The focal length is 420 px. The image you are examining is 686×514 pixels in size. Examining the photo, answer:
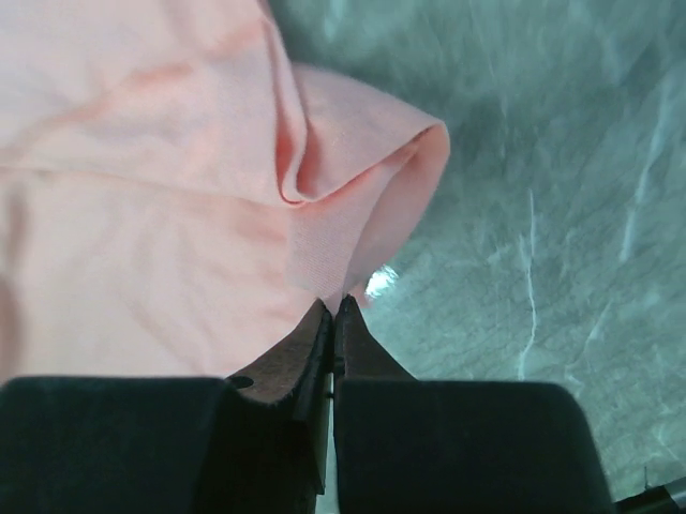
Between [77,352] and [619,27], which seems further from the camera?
[77,352]

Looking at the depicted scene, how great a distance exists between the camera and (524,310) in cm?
21.7

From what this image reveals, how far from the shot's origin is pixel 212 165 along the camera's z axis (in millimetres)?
210

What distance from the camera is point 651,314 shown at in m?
0.209

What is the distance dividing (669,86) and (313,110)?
0.153 m

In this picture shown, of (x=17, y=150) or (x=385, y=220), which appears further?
(x=17, y=150)

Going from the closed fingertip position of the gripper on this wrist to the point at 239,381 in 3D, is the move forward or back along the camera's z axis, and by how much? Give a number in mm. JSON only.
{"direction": "back", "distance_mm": 74}

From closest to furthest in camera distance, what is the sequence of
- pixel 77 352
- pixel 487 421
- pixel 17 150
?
pixel 487 421, pixel 17 150, pixel 77 352

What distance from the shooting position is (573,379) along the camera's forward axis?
22.6 centimetres

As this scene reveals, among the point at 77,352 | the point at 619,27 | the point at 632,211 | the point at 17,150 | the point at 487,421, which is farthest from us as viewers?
the point at 77,352

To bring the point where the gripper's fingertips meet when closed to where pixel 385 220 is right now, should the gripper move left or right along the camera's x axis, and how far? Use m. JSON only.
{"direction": "right", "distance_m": 0.021}

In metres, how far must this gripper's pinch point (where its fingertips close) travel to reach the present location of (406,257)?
0.077

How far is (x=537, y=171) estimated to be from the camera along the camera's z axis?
194mm

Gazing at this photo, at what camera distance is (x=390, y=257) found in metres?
0.203

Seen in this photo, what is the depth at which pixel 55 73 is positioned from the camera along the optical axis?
8.09 inches

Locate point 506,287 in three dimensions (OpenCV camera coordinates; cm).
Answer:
(7.9, 1.7, 21.4)

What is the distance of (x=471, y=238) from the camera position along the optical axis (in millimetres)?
208

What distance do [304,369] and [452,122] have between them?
0.483 feet

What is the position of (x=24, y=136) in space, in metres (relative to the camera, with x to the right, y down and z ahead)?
(-0.170, -0.062, 0.217)

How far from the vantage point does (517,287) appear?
8.40 inches

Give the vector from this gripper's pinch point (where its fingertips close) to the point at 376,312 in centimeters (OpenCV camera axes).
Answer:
(1.9, 1.2, 7.9)

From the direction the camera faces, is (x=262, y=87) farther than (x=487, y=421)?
Yes

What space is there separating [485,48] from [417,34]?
0.098 feet

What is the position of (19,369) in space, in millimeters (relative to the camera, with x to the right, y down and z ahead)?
(-220, 77, 277)

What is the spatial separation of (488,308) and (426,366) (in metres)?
0.048

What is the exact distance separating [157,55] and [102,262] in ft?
0.396

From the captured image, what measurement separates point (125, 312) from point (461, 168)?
0.208m
